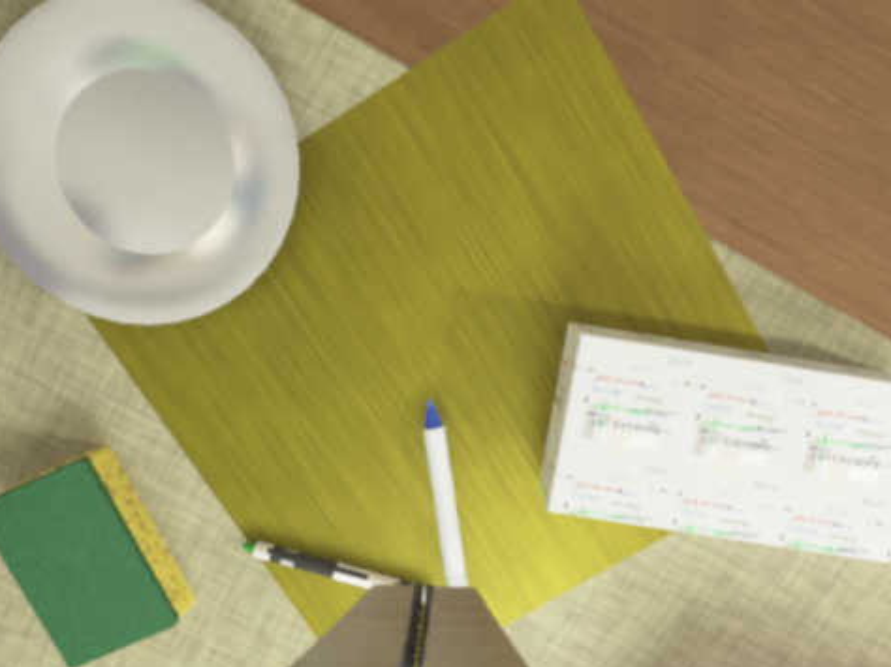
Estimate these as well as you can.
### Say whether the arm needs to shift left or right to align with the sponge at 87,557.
Left

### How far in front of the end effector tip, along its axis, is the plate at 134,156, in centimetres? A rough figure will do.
23 centimetres

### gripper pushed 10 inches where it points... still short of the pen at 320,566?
No

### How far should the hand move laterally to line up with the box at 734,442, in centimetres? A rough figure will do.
13 centimetres to the right

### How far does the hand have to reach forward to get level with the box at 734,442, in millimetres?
178 millimetres

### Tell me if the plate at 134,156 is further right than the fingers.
No

